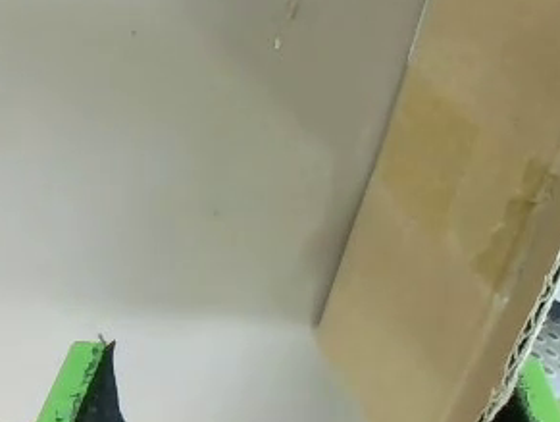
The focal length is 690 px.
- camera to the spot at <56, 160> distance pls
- 0.249m or so.
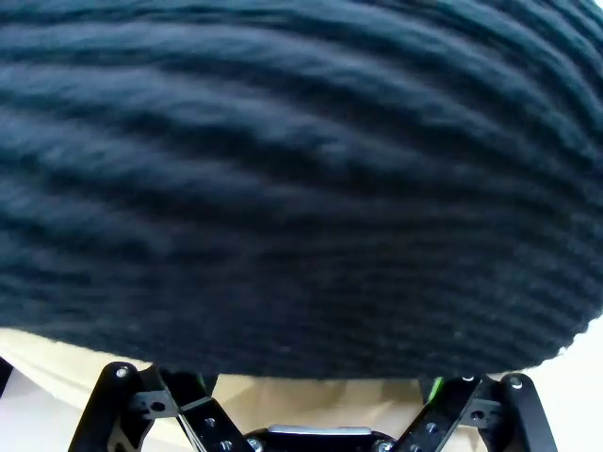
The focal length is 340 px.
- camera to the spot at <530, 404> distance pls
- 0.084m or so.
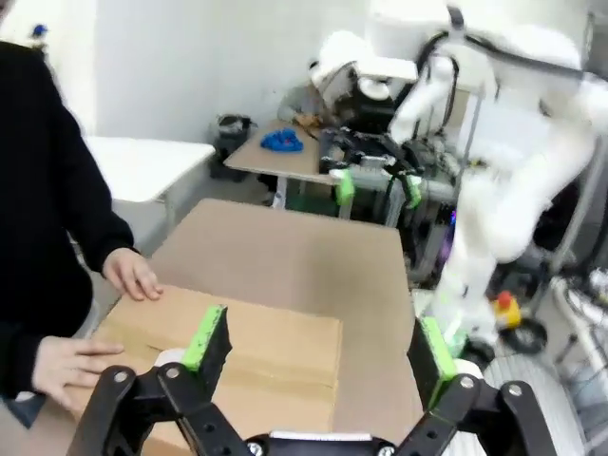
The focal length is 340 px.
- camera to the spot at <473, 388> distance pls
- 0.091m or so.
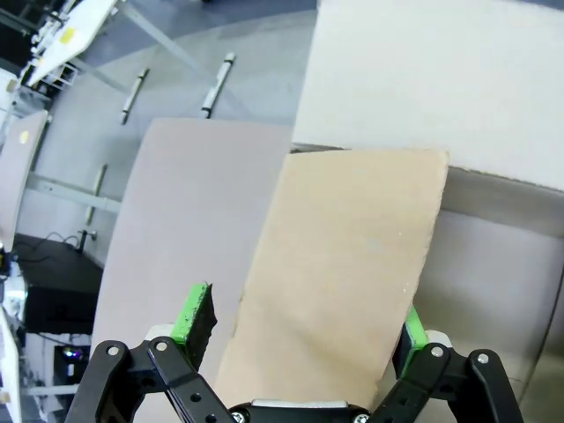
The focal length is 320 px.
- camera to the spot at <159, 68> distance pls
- 1.745m or so.
